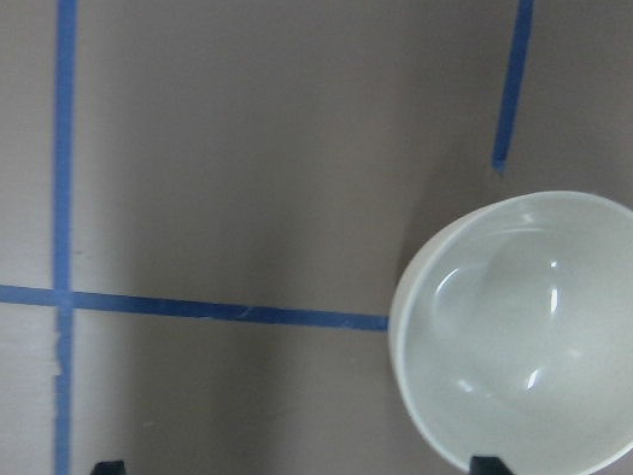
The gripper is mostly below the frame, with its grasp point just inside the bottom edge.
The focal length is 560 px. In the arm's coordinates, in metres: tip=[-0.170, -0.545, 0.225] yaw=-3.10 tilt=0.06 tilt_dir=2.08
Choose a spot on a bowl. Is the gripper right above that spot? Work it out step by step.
Bowl: pixel (510, 316)
Spot straight below the gripper: (262, 301)
Offset right in the image ≈ 0.164 m
Offset up in the image ≈ -0.011 m
Image right, in the arm's axes = (cos(yaw), sin(yaw)) = (cos(-3.10), sin(-3.10)) = (-0.999, -0.042)
Image up, in the arm's axes = (-sin(yaw), cos(yaw)) = (0.042, -0.999)
Move = offset right · image right + offset up · image up = 0.164 · (-0.999, -0.042) + (-0.011) · (0.042, -0.999) = (-0.164, 0.004) m
New position = tip + move = (-0.170, -0.545) + (-0.164, 0.004) = (-0.334, -0.541) m
Length of the move = √((-0.164)² + 0.004²) = 0.164 m
Lined up (within 0.02 m)? 0.164 ≥ 0.02, so no
